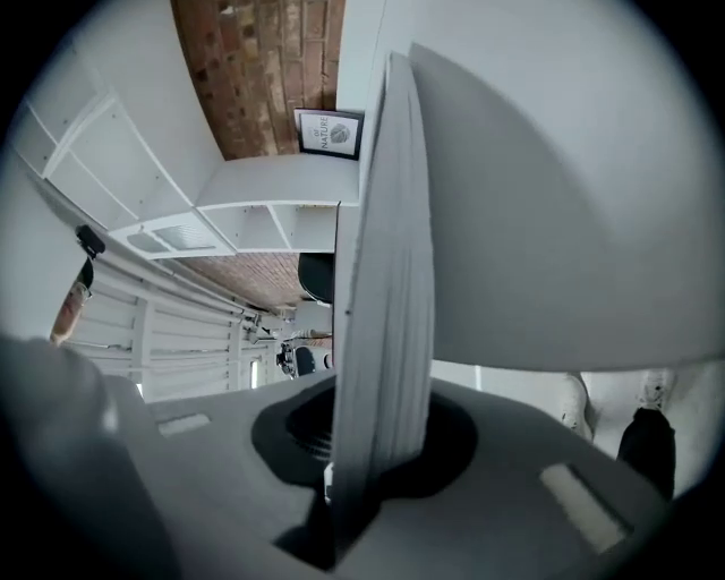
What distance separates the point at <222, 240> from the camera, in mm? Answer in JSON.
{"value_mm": 535}
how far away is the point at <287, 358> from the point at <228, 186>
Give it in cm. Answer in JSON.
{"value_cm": 135.9}
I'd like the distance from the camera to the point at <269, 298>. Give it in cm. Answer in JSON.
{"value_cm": 275.5}
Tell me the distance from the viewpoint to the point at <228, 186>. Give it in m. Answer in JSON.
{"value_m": 0.398}
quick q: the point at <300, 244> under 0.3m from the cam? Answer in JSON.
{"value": false}
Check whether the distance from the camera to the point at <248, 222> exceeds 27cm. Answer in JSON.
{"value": true}
